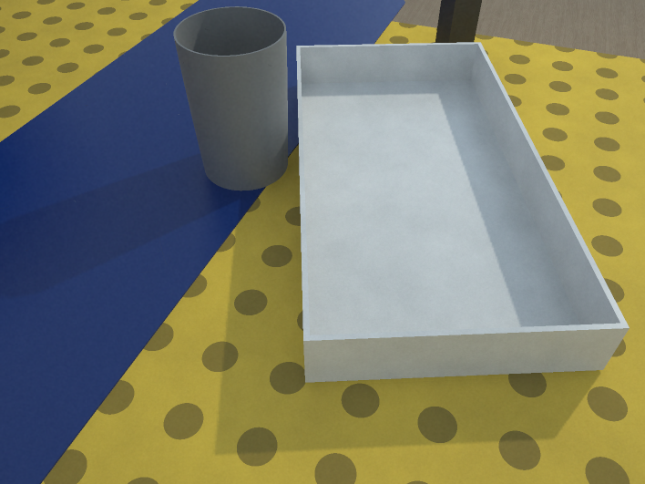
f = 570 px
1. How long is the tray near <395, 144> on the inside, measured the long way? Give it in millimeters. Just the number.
277
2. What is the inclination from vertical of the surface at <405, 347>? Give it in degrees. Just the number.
0
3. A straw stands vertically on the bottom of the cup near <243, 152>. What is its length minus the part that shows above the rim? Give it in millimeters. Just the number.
92
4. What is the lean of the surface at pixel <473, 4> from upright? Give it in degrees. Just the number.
0
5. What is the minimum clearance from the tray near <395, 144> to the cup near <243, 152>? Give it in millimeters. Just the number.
7
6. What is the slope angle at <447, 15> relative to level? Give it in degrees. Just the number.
90
